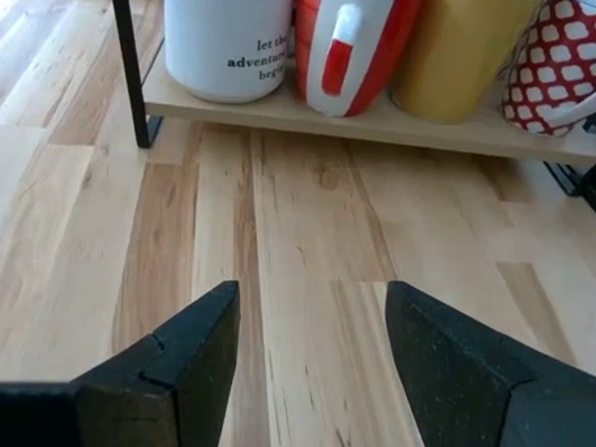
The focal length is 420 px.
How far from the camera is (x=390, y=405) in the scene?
0.778 feet

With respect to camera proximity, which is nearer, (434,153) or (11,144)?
(11,144)

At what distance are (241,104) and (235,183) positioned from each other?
0.064 metres

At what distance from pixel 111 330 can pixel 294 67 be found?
26.5cm

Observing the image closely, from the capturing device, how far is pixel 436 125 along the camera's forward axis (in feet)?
1.218

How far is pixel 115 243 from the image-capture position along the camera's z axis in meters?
0.283

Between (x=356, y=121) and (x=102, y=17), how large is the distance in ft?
1.255

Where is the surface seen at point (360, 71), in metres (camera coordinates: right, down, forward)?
(0.045, -0.111, 0.310)

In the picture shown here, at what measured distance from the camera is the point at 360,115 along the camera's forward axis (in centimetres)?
36.2

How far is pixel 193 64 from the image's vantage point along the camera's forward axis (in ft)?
1.040

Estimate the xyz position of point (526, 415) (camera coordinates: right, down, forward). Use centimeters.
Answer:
(3.1, 2.6, 5.8)

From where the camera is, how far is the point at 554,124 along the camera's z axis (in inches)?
14.56

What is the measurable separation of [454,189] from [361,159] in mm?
87

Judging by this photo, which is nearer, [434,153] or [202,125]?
[202,125]

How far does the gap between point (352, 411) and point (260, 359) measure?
0.192ft

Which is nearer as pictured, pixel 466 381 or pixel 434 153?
pixel 466 381

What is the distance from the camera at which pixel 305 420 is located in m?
0.224

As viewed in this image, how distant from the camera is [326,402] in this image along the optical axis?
23.2 cm

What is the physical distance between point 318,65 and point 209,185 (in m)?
0.124

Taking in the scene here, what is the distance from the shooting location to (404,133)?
0.359 m

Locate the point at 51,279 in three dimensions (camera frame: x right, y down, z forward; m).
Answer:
(-0.153, 0.035, 0.255)

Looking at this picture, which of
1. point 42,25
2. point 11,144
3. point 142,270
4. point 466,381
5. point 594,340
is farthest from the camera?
point 42,25

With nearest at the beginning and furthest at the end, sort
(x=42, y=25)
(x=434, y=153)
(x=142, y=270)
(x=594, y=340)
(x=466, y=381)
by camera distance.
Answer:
(x=466, y=381), (x=142, y=270), (x=594, y=340), (x=434, y=153), (x=42, y=25)
